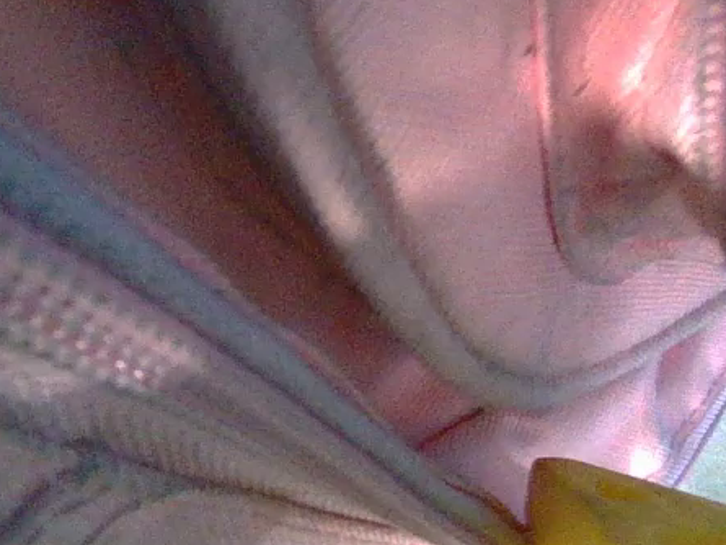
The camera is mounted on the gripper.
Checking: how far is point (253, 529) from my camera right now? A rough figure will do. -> 7cm
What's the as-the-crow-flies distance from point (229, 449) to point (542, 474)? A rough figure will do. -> 5cm
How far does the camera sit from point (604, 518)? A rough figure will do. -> 7cm
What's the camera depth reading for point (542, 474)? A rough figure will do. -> 9cm
